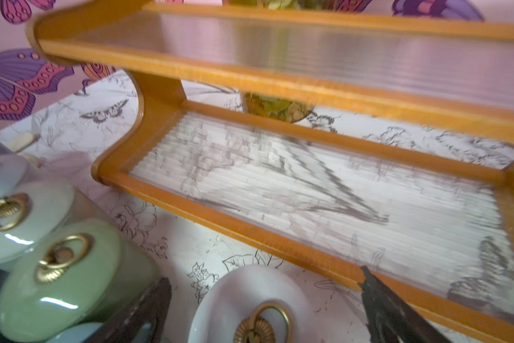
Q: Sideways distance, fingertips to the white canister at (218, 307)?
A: Left by 2.7 centimeters.
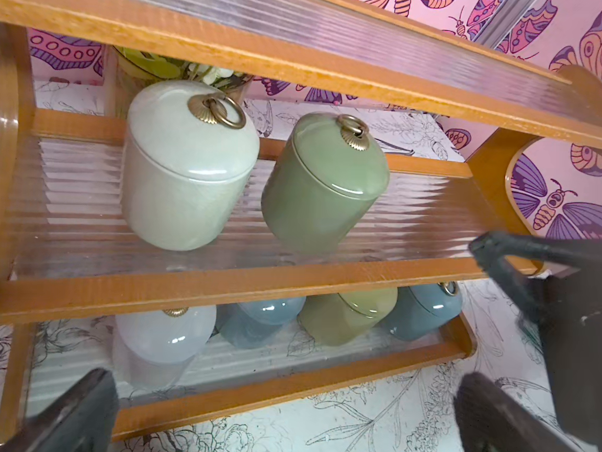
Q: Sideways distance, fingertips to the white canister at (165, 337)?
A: Left by 8.9 centimeters.
